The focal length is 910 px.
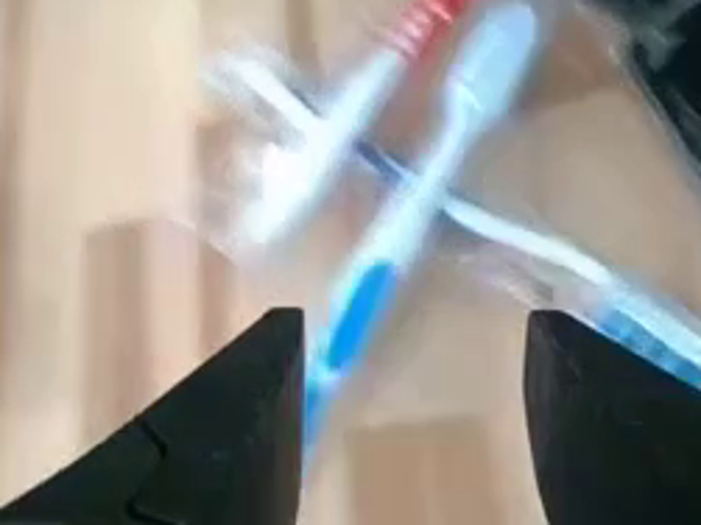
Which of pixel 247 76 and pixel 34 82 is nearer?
pixel 247 76

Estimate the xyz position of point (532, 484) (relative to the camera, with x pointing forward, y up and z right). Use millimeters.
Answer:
(210, -50, 41)

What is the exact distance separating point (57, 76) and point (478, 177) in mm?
167

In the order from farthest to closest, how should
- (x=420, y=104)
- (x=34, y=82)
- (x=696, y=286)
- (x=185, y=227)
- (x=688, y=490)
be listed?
(x=34, y=82), (x=185, y=227), (x=420, y=104), (x=696, y=286), (x=688, y=490)

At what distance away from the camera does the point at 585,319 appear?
0.21 m

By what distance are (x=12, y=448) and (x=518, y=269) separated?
0.540 ft

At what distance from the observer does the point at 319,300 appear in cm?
24.6

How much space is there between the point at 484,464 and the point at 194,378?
0.14 m

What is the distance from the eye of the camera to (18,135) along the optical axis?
318 millimetres

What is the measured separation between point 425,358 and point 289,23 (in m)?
0.12

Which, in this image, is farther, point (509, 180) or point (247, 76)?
point (247, 76)

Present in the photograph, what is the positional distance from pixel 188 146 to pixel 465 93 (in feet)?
0.32

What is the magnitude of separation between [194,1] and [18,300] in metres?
0.11

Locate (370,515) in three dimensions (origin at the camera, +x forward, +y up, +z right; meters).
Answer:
(0.225, -0.061, 0.005)

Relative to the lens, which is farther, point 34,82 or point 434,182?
point 34,82

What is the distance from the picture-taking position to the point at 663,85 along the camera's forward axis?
22.0 cm

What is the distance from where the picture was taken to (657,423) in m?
0.08

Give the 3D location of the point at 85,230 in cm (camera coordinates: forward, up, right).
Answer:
(29.1, 1.1, -8.6)

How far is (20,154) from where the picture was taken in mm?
314

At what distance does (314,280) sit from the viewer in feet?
0.81

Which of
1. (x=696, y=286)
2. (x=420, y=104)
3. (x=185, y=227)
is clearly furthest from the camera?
(x=185, y=227)

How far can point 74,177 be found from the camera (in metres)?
0.30

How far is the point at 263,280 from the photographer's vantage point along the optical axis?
0.26 meters
